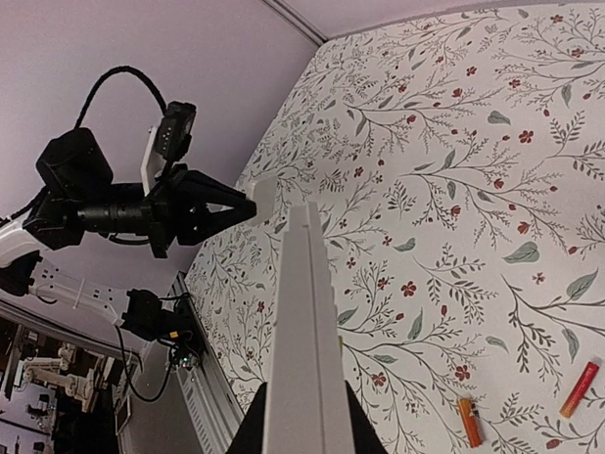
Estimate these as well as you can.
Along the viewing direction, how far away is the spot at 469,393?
Approx. 231 mm

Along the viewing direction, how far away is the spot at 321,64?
Approx. 720 mm

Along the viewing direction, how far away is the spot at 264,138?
Approx. 774 mm

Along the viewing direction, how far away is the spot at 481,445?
Approx. 201 mm

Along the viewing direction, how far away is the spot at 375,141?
Approx. 459 mm

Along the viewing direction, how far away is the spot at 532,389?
Approx. 193 mm

